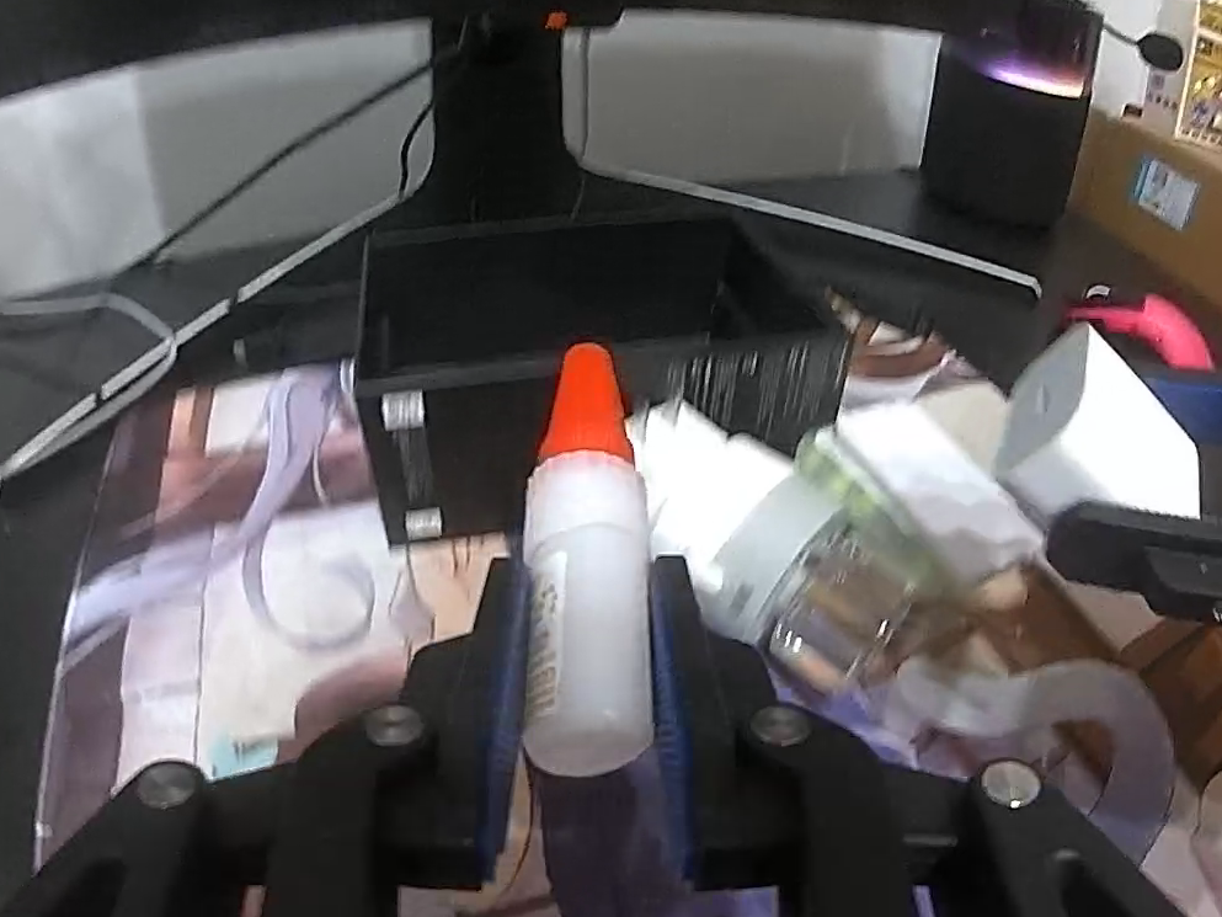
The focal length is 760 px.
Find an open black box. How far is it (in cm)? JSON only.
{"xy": [571, 318], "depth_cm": 36.4}
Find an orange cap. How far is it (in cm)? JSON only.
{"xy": [585, 409], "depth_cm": 14.0}
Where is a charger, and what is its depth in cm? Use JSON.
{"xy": [1100, 428], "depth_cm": 13.0}
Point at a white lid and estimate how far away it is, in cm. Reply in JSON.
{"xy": [757, 544], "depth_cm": 20.5}
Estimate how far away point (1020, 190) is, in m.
0.520
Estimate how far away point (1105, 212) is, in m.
0.568
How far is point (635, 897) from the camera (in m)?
0.166
